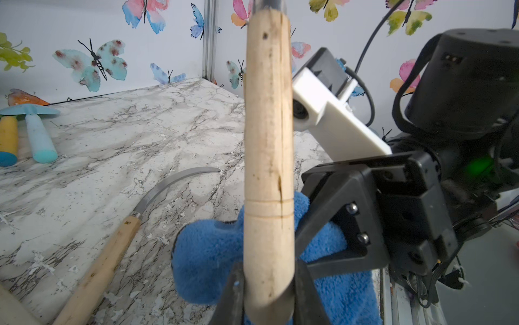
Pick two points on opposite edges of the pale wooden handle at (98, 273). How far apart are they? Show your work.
Physical size ~ 2.5 cm
Endpoints: (90, 268), (110, 281)
Apparent size = sqrt((110 - 90)**2 + (281 - 268)**2) = 24 px
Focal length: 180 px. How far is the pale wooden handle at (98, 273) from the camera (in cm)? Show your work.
Distance = focal length * physical size / apparent size = 180 * 2.5 / 24 = 18.8 cm
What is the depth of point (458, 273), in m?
0.333
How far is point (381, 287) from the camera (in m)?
0.280
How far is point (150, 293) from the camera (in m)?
0.205
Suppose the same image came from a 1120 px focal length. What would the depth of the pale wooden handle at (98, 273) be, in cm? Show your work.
Distance = focal length * physical size / apparent size = 1120 * 2.5 / 24 = 116.7 cm
